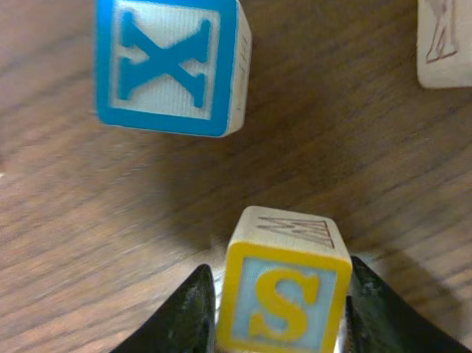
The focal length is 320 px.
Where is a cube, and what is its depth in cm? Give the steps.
Location: (288, 268)
Edge pixels: (225, 276), (345, 292)
Size in pixels = sqrt((345 - 225)^2 + (292 - 276)^2) = 121 px
Actual size ≈ 2.9 cm
Distance from the camera = focal length * actual size / size in pixels = 320 * 2.9 / 121 = 7.7 cm
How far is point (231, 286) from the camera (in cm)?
7.7
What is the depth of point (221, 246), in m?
0.108
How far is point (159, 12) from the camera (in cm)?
6.7
